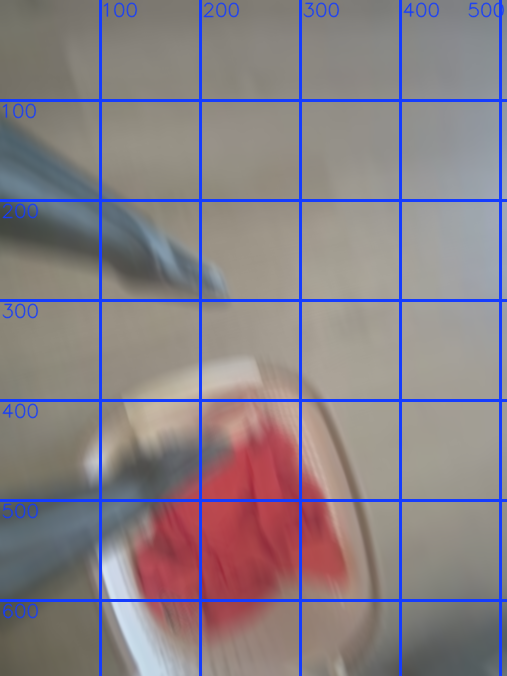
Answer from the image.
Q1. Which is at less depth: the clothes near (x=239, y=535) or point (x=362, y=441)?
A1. the clothes near (x=239, y=535)

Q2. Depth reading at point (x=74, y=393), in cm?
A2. 41.5 cm

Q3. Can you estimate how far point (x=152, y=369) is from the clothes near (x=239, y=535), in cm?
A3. 22.5 cm

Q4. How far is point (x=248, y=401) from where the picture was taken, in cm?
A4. 36.6 cm

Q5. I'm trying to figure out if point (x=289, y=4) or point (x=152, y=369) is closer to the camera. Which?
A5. point (x=152, y=369)

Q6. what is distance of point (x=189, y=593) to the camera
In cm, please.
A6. 34.5 cm

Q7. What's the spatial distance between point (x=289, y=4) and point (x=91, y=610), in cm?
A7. 94.1 cm

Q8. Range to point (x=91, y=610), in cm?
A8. 38.0 cm

